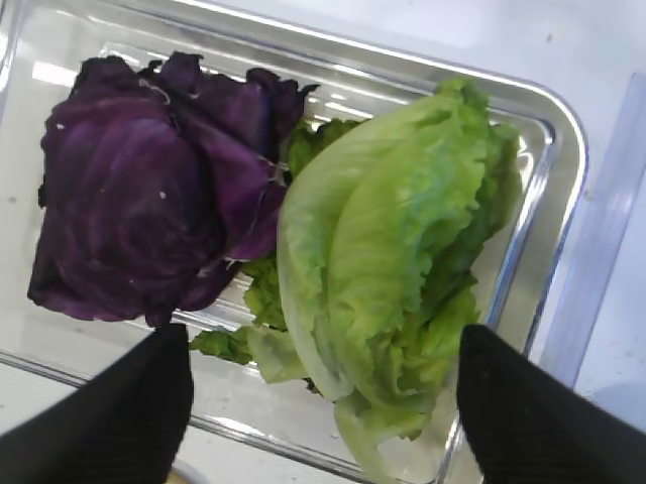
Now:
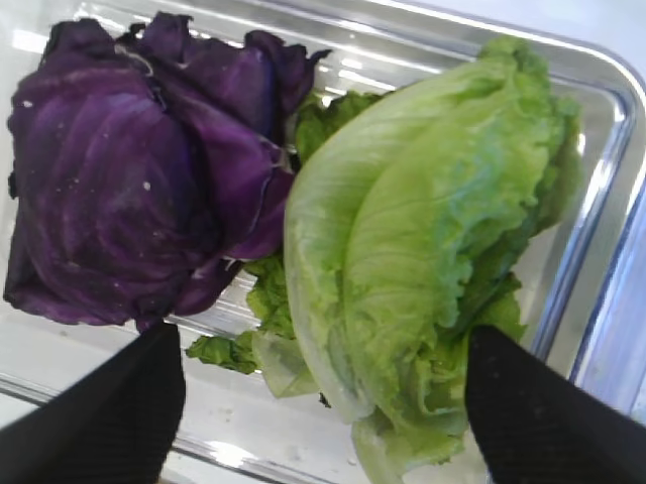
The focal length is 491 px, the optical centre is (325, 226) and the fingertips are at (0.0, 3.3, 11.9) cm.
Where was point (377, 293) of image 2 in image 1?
[355, 285]
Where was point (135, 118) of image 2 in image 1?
[154, 139]
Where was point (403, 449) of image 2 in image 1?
[378, 423]
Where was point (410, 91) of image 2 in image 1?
[381, 118]
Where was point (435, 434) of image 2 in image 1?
[406, 411]
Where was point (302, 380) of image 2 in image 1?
[291, 367]
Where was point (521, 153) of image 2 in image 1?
[465, 167]
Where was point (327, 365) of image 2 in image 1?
[313, 349]
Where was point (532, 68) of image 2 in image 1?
[473, 101]
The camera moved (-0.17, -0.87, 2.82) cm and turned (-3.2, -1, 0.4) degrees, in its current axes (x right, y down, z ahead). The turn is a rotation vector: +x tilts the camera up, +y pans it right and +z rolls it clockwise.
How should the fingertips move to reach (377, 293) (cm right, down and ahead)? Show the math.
Match in image 1: (355, 285)
Lens distortion: small
Corrected for the turn = (355, 285) rotated by (3.2, 1, -0.4) degrees = (364, 257)
Shift in y = 257 - 293 = -36 px
Pixels from centre = 257 - 226 = 31 px
Depth = (focal length × move down - pixels from centre × move ahead) / shift = (491 × (-0.87) - 31 × 2.82) / (-36) = (-427.17 - 87.42) / (-36) = -514.59 / (-36) = 14.3 cm
Right of the camera = (x - centre x) × depth / focal length = (377 - 325) × 14.3 / 491 = 1.5 cm
Down from the camera = (y - centre y) × depth / focal length = (293 - 226) × 14.3 / 491 = 2.0 cm
Offset = (right, down, depth) - fingertips = (1.5, 2.0, 14.3) - (0.0, 3.3, 11.9) = (1.5, -1.3, 2.4) cm
Would closing now pinch that exact spot? no
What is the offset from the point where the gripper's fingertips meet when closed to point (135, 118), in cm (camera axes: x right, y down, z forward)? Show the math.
Match in image 1: (154, 139)
Lens distortion: small
Corrected for the turn = (154, 139) rotated by (3.2, 1, -0.4) degrees = (161, 112)
Shift in x = 161 - 135 = 26 px
Pixels from centre = 161 - 325 = -164 px
Depth = (focal length × move right - pixels from centre × move ahead) / shift = (491 × (-0.17) - (-164) × 2.82) / 26 = (-83.47 - (-462.48)) / 26 = 379.01 / 26 = 14.6 cm
Right of the camera = (x - centre x) × depth / focal length = (135 - 325) × 14.6 / 491 = -5.6 cm
Down from the camera = (y - centre y) × depth / focal length = (118 - 226) × 14.6 / 491 = -3.2 cm
Offset = (right, down, depth) - fingertips = (-5.6, -3.2, 14.6) - (0.0, 3.3, 11.9) = (-5.6, -6.5, 2.7) cm
Would closing now pinch that exact spot? no
